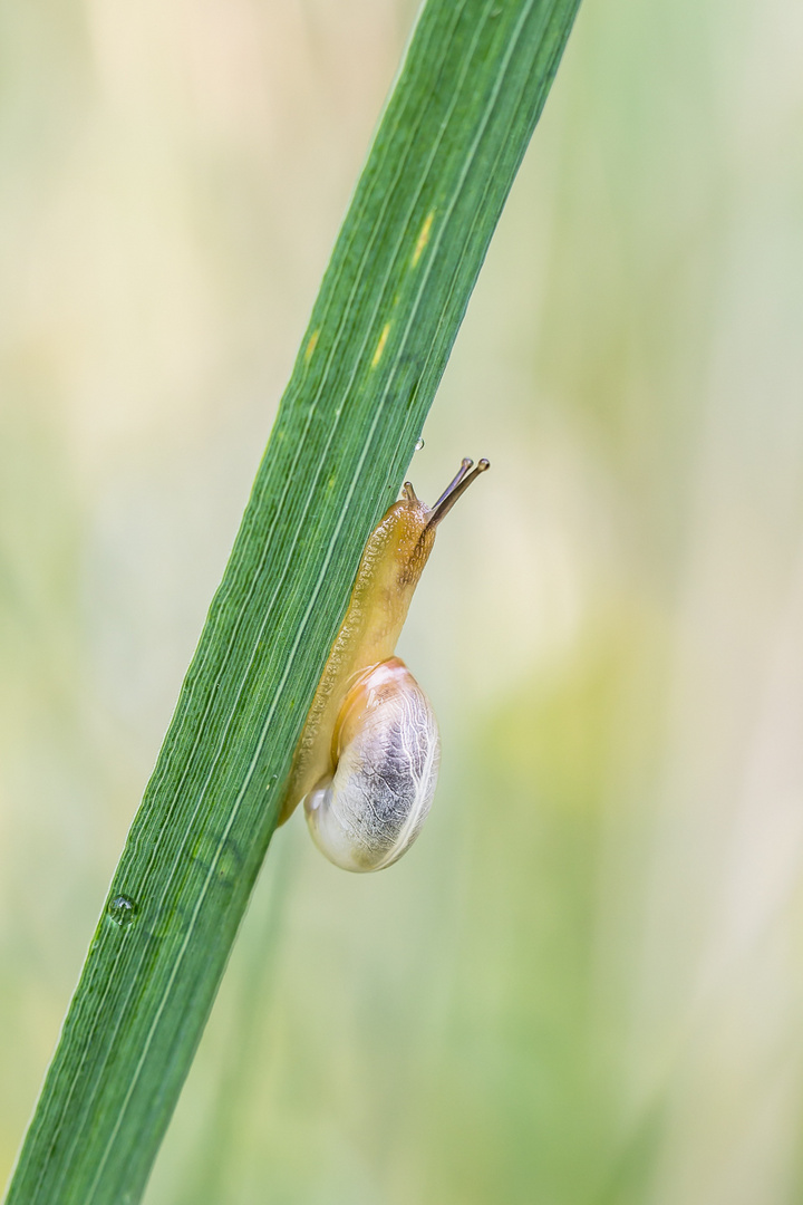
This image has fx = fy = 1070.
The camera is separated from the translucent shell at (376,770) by 5 centimetres.
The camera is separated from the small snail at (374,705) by 5 centimetres.
